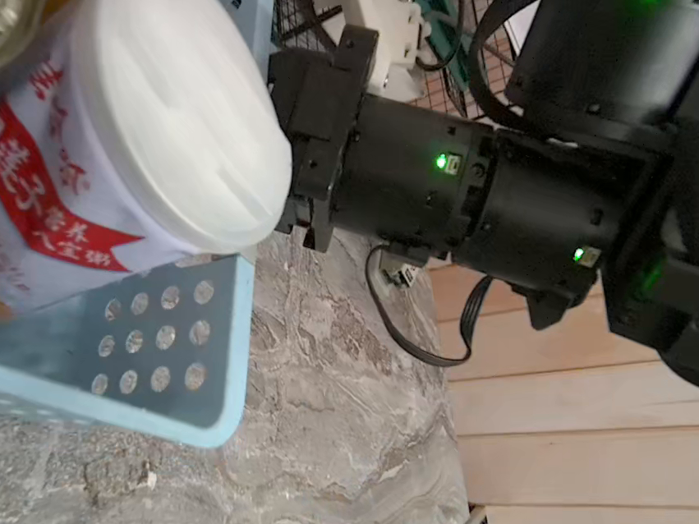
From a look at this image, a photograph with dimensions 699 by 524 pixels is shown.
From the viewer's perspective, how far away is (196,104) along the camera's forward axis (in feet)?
0.41

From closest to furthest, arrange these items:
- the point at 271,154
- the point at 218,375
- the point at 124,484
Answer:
1. the point at 271,154
2. the point at 218,375
3. the point at 124,484

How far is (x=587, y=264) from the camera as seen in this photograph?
0.721 feet

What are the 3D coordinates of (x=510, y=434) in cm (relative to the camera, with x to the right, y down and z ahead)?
(18.2, 19.3, 70.8)

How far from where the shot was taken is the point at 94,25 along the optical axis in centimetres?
11.2

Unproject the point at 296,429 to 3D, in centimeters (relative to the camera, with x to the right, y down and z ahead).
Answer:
(-4.0, 11.0, 38.2)

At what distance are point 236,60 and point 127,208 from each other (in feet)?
0.16

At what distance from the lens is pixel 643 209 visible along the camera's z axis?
0.21 m

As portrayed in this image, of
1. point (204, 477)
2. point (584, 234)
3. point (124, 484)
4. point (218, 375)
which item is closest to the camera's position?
point (218, 375)

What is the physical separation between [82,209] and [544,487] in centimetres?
69.2

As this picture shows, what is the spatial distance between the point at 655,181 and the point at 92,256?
0.18 meters

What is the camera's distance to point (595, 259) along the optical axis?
0.22 m

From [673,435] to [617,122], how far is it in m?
0.55

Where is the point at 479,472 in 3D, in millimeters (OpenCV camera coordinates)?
(152, 246, 728)

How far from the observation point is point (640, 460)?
0.66 m

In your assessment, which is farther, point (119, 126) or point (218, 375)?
point (218, 375)

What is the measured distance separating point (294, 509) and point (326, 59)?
27.2cm

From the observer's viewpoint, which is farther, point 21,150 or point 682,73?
point 682,73

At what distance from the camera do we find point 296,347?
0.40 m

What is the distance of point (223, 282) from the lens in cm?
20.4

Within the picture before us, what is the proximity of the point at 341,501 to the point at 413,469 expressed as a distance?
0.13 meters

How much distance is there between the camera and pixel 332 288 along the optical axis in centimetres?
46.0

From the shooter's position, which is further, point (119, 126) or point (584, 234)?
point (584, 234)
